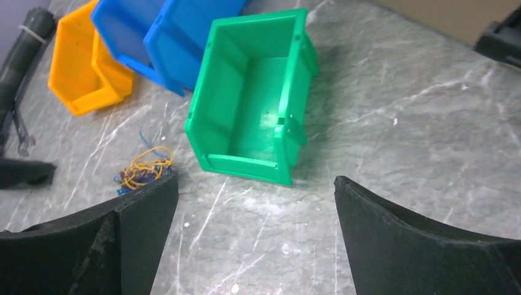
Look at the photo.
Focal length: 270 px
> Would shoving the blue bin at pixel <154, 31> leftward bring it closer to the middle of the picture?
no
> Someone facing the camera is told to glance toward the blue bin at pixel <154, 31>. With 12 o'clock straight ahead, should they glance nearer 3 o'clock or 9 o'clock?
3 o'clock
